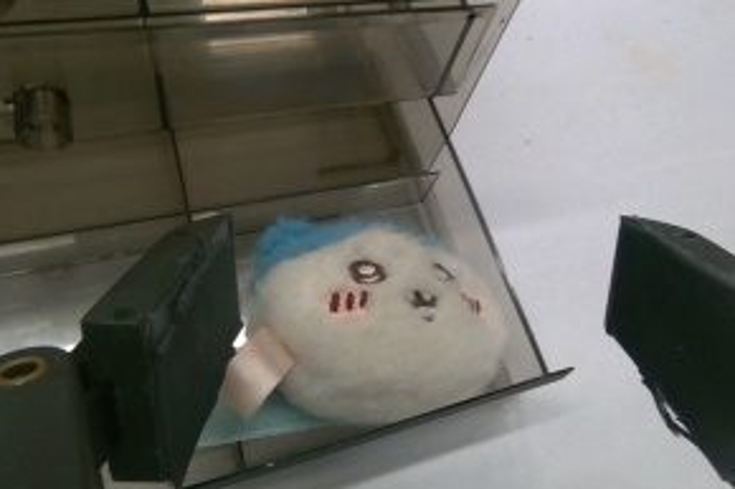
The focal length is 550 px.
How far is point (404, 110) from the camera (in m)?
0.190
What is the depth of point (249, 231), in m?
0.164
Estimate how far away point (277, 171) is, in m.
0.176
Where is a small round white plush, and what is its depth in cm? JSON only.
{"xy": [373, 302], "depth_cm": 11.8}
